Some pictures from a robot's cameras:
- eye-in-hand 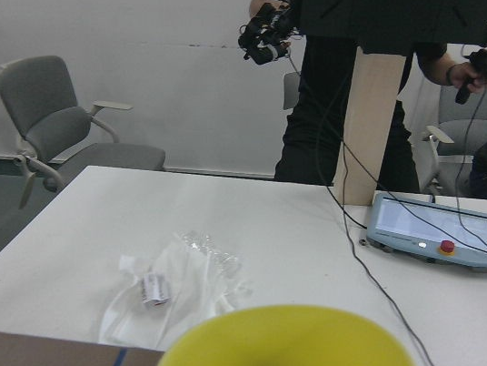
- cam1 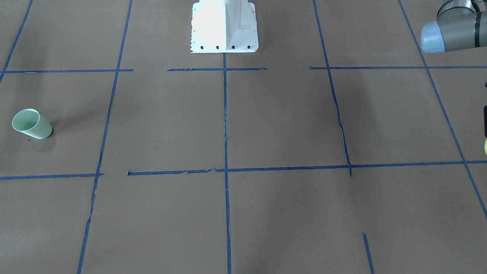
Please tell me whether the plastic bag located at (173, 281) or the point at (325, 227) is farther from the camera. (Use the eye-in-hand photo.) the point at (325, 227)
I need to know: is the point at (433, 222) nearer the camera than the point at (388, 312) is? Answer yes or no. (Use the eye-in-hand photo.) no
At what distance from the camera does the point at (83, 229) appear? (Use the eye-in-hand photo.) 1.014 m
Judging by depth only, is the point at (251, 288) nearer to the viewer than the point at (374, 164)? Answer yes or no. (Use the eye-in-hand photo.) yes
